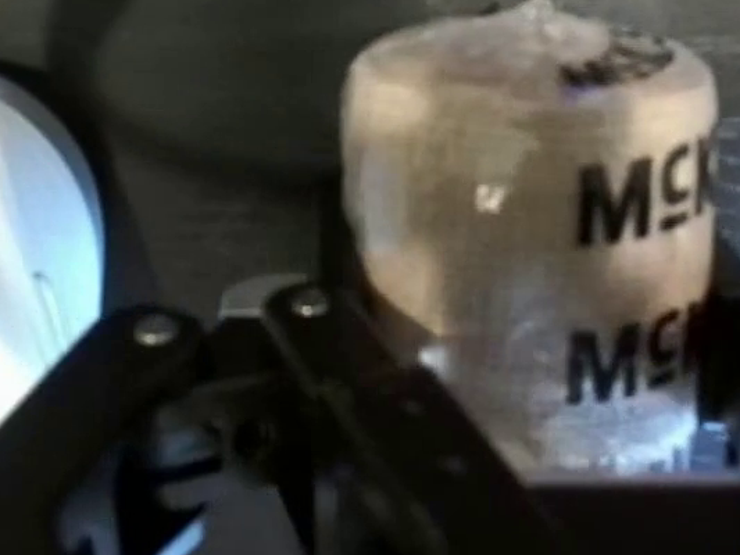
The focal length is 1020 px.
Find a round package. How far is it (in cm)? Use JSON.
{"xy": [521, 165], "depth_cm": 12.2}
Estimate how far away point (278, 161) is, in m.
0.168
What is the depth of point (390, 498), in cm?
8.5
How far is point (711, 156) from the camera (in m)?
0.133
